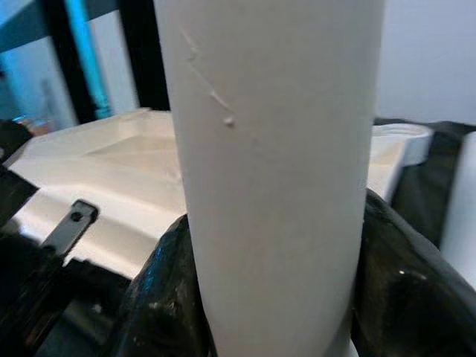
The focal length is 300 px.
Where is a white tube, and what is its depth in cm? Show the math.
Pixel: (256, 206)
Endpoints: (184, 178), (365, 178)
Span in pixels = 365 - 184 = 181 px
True span ≈ 3.4 cm
Distance = focal length · true span / span in pixels = 300 · 3.4 / 181 = 5.6 cm
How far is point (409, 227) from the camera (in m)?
0.064
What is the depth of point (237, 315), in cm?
6.0
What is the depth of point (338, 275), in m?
0.058
